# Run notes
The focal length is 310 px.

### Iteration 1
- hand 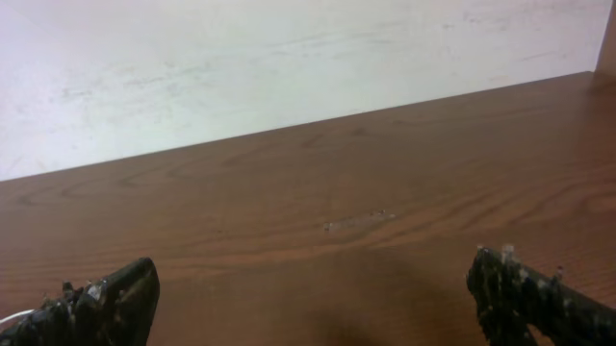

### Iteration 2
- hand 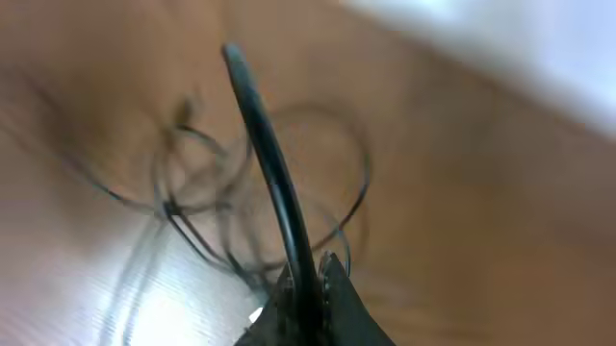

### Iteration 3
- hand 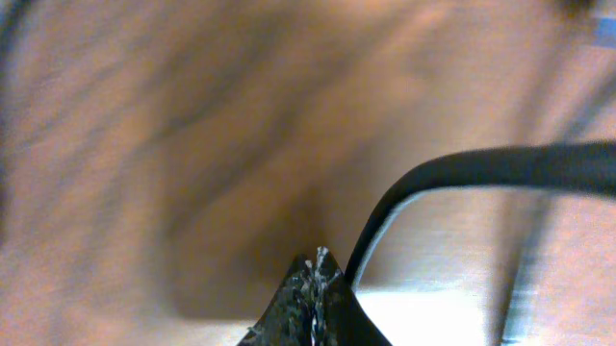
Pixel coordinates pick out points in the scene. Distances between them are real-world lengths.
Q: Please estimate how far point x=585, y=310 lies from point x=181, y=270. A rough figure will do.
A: 13 centimetres
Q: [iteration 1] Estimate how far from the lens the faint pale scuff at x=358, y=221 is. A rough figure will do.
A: 33 centimetres
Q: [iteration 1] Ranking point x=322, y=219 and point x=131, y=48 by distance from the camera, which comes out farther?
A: point x=131, y=48
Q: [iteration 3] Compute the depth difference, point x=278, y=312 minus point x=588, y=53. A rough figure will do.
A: -3 centimetres
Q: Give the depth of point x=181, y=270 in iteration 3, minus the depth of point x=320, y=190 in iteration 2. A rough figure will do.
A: -25 centimetres
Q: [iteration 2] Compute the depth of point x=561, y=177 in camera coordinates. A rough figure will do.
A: 36 centimetres
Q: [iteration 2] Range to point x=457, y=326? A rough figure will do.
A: 34 centimetres
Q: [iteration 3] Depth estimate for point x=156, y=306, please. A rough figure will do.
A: 10 centimetres
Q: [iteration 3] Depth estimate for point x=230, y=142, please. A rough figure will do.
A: 10 centimetres
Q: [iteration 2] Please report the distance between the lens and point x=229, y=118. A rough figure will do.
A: 35 centimetres
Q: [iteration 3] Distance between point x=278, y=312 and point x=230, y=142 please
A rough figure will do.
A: 5 centimetres
